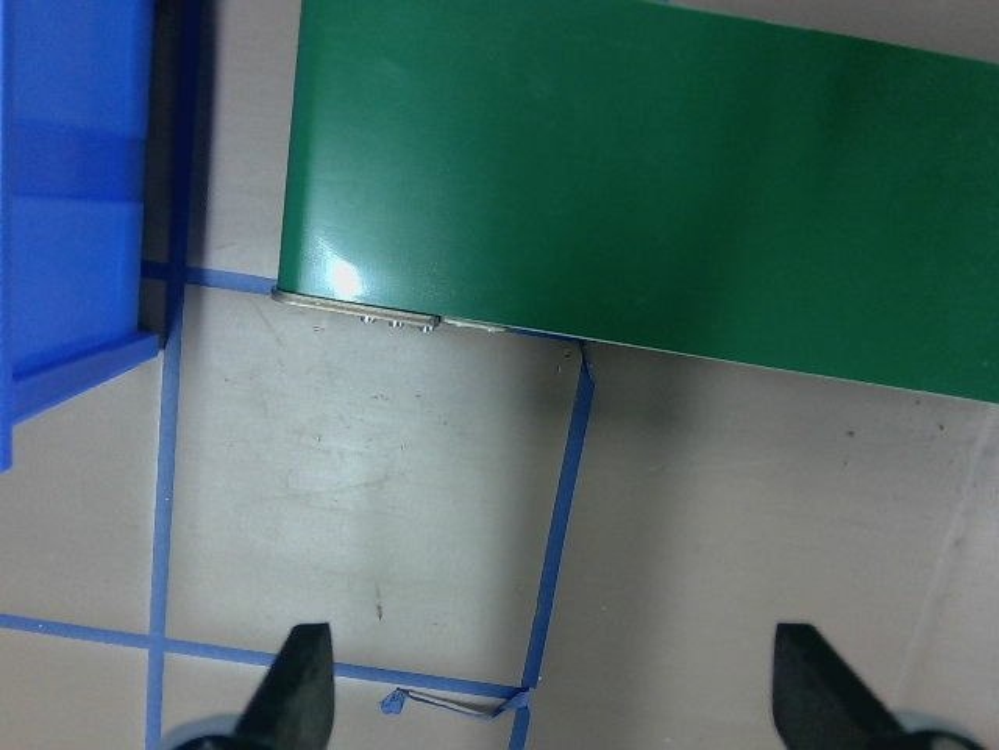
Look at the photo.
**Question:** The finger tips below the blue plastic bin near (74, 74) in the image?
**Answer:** Yes.

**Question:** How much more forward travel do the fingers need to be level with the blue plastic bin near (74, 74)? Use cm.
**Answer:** It's 17.0 centimeters.

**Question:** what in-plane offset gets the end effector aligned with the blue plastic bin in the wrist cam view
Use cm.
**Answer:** Translate 19.9 centimeters left and 17.2 centimeters up.

